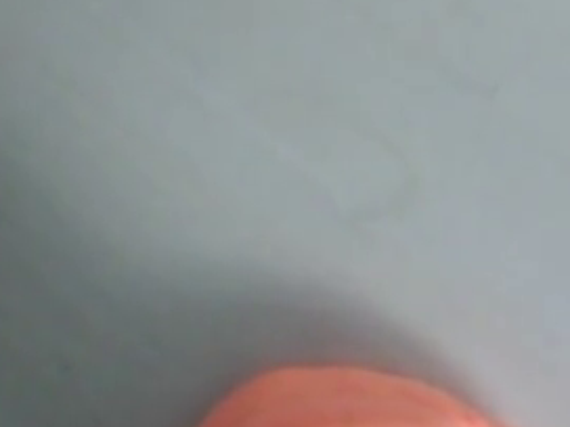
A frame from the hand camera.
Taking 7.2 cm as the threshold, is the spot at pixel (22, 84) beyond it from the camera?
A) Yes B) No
A

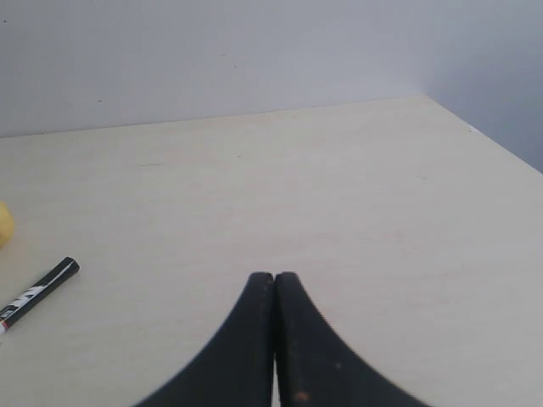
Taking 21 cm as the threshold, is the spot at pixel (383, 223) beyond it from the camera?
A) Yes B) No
A

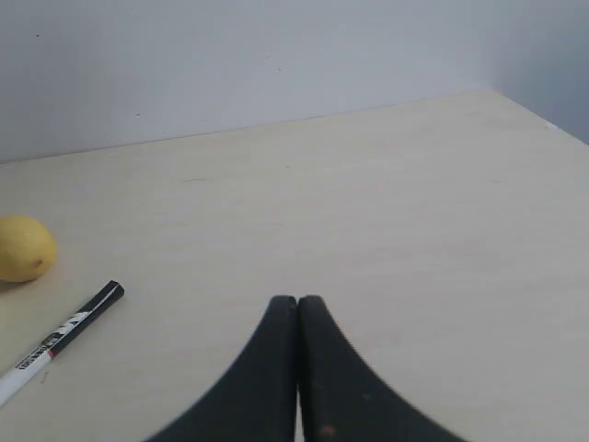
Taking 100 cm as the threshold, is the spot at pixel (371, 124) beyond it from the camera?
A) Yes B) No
B

